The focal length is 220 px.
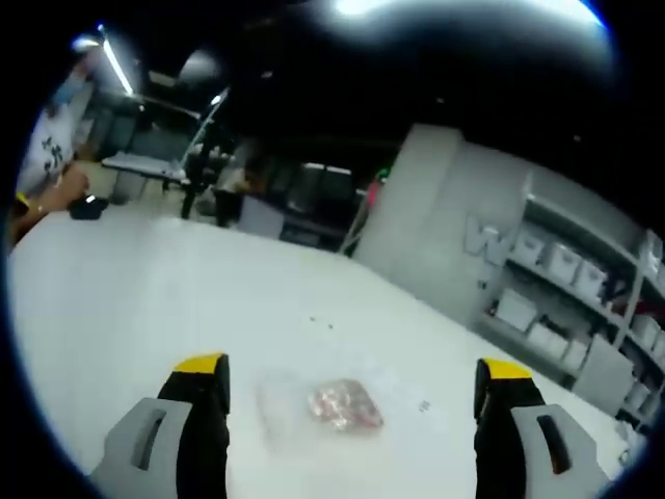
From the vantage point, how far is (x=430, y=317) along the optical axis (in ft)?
2.17

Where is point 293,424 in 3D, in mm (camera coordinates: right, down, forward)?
(-46, 148, 151)

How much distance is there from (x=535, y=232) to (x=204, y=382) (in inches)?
101.62

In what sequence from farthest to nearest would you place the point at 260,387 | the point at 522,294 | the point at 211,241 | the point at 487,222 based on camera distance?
the point at 487,222
the point at 522,294
the point at 211,241
the point at 260,387

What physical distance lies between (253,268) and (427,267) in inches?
87.77

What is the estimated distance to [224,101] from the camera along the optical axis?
40.7 cm

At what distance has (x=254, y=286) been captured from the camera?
37.5 cm

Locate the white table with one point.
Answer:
(125, 303)

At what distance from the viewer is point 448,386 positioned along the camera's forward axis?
300 mm

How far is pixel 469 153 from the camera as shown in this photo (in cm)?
222.7

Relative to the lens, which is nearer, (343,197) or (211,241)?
(211,241)

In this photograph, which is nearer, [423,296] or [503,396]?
[503,396]

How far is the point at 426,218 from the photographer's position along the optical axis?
229.3 cm

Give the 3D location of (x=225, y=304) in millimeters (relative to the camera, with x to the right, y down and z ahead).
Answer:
(-174, 67, 282)

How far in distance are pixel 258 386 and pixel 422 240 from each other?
8.158ft

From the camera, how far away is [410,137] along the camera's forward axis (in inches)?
98.76

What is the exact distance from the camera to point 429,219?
2332mm

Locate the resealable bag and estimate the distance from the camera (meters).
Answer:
(329, 405), 0.189 meters

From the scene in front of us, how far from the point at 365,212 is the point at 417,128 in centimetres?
138.3
